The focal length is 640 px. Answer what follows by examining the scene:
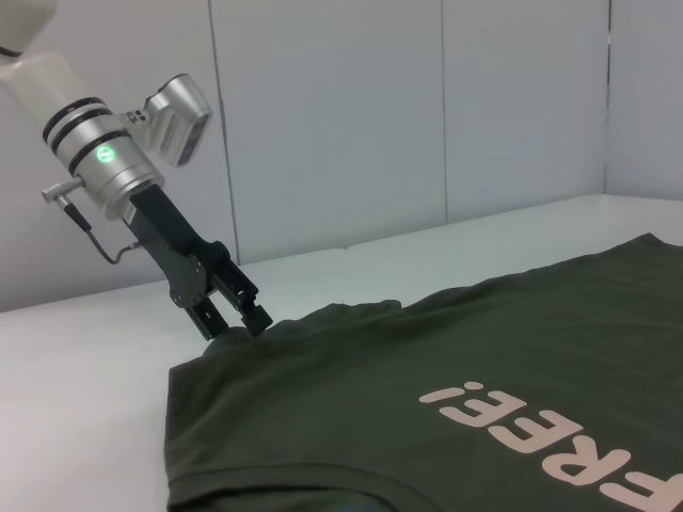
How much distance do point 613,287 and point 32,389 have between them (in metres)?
0.550

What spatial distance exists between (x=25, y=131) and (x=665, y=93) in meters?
1.012

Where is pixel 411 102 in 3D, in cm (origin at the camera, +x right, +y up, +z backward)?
(10.0, 24.5, -102.4)

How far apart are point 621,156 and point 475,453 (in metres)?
1.015

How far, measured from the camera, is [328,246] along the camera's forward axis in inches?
39.22

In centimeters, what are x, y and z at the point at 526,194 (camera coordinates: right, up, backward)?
(32.7, 11.5, -118.6)

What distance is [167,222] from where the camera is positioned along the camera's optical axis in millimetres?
492

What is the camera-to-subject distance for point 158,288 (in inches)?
31.61

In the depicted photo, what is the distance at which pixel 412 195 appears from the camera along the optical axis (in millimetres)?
1061

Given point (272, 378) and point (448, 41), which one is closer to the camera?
point (272, 378)

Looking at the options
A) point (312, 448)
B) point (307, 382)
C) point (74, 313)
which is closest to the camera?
point (312, 448)

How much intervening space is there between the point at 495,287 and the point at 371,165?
389 mm

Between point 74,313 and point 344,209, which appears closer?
point 74,313

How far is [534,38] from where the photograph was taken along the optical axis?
1.125 metres

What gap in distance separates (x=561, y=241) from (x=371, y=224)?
11.46 inches

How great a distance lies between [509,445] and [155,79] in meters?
0.651

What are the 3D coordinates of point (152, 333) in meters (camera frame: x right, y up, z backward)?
(-0.192, -0.075, -0.639)

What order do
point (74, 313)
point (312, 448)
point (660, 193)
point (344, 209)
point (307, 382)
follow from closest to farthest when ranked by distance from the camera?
point (312, 448) → point (307, 382) → point (74, 313) → point (344, 209) → point (660, 193)

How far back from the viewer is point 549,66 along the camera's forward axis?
1.155 meters

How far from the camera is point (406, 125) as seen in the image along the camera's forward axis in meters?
1.028

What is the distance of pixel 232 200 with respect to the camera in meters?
0.906

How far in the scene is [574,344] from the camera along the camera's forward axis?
1.739 ft
